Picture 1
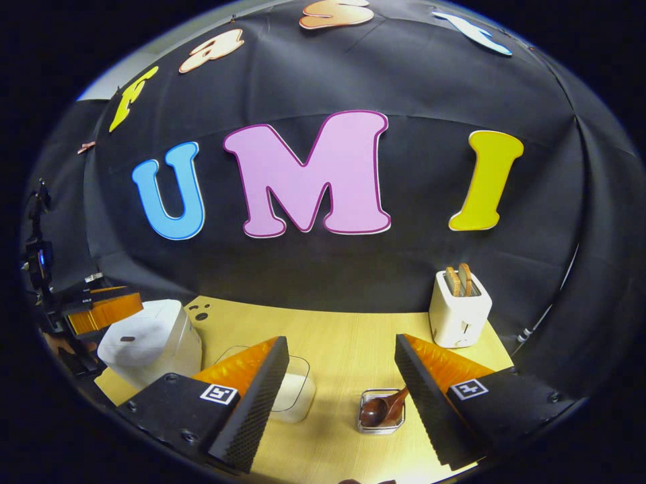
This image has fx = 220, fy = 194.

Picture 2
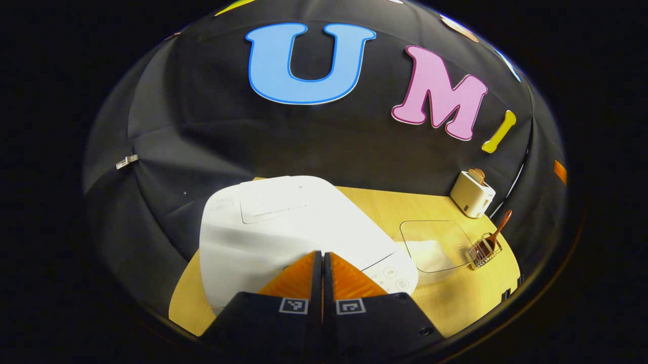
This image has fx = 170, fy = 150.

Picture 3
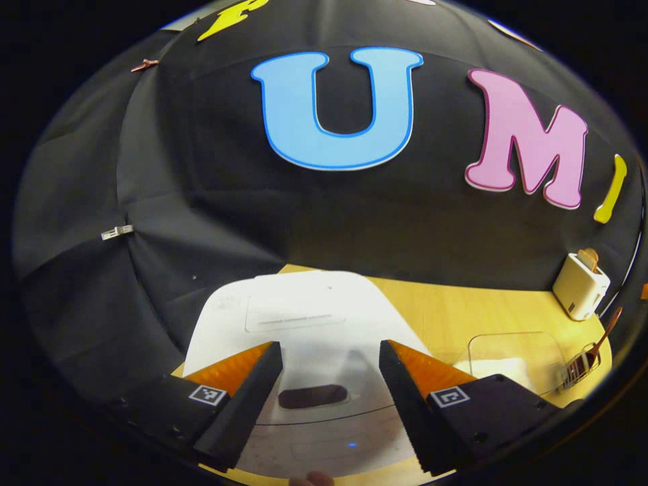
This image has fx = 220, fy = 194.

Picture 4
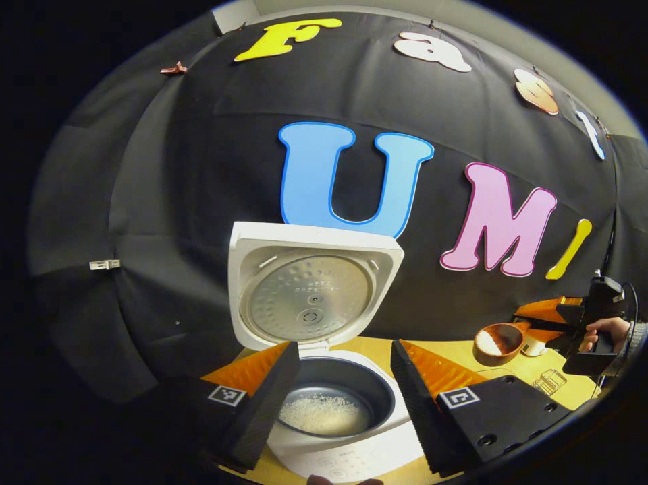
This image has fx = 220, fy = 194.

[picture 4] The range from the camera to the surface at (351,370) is thirty-two centimetres.
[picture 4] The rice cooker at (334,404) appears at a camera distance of thirty-one centimetres.
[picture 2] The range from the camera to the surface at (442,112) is thirty-four centimetres.
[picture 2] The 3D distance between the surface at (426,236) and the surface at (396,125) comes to forty centimetres.
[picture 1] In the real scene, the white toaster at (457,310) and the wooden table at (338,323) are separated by thirty-six centimetres, point to point.
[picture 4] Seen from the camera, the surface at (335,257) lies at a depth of twenty-seven centimetres.
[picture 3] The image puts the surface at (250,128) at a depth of thirty-eight centimetres.
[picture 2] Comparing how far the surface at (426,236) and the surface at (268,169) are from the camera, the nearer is the surface at (426,236).
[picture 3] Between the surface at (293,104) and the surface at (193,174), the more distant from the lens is the surface at (193,174).
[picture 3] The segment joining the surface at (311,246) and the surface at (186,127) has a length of fifty centimetres.
